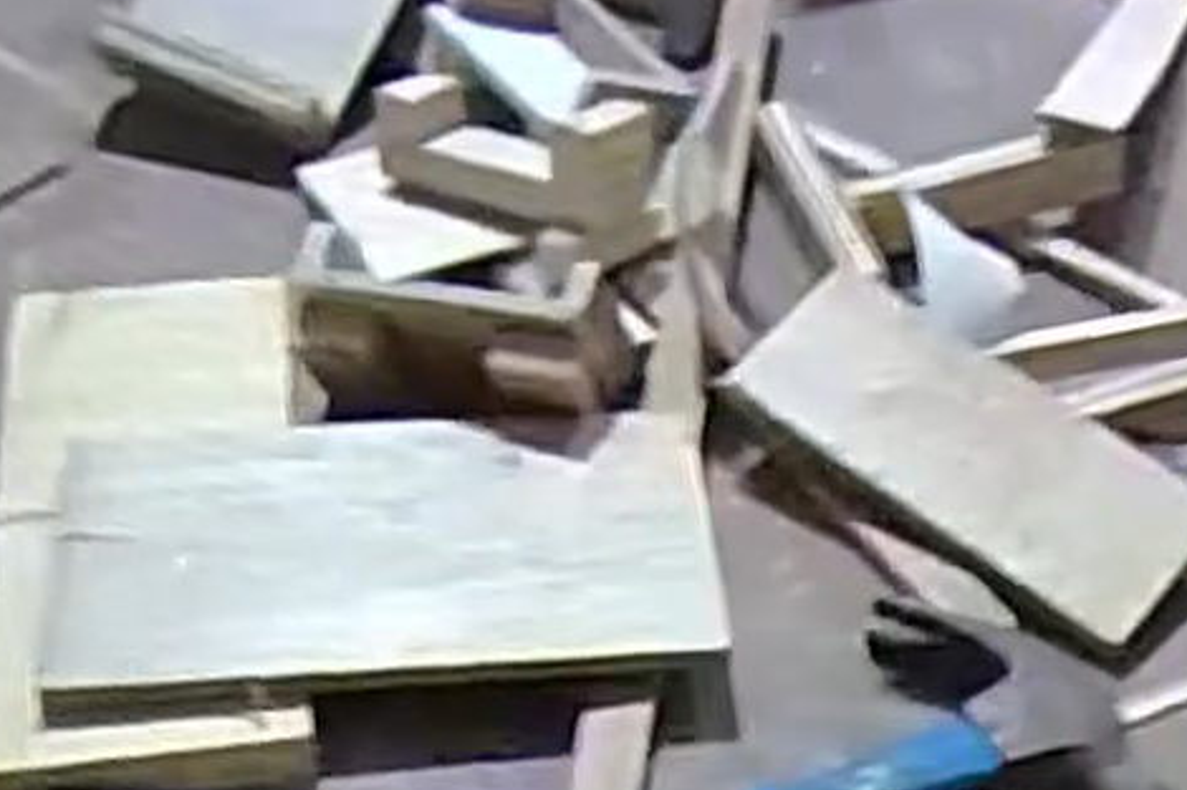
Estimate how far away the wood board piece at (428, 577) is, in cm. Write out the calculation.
Edge pixels: (49, 577), (713, 530)
Actual size ≈ 20.2 cm
Size in the image = √((713 − 49)² + (577 − 530)²) = 666 px
Focal length ≈ 2020 px
Depth = focal length × actual size ÷ size in the image = 2020 × 20.2 ÷ 666 = 61.3 cm
